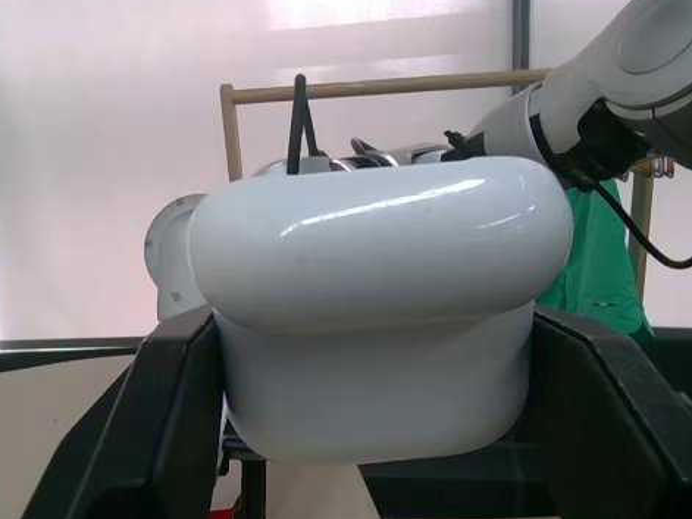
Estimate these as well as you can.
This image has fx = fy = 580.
[request] depth from camera for pixel (689, 18)
[reply] 28.7 cm.
[request] Camera-to-case at (375, 305) range?
[reply] 7.7 cm.
[request] i need the depth for pixel (445, 16)
[reply] 110.4 cm.
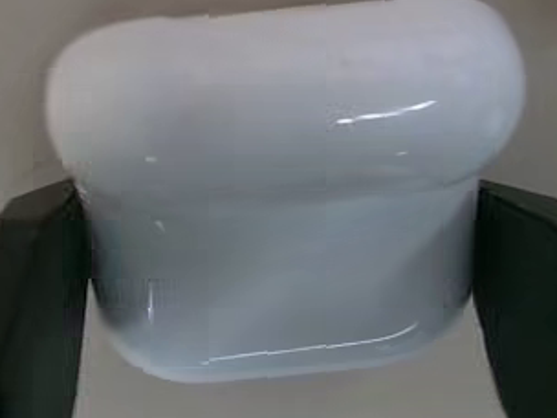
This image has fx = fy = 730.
[request] depth from camera for pixel (125, 343)
[reply] 9.3 cm.
[request] Camera-to-case at (283, 180) range?
[reply] 7.9 cm.
[request] i need the depth for pixel (556, 231)
[reply] 8.0 cm.
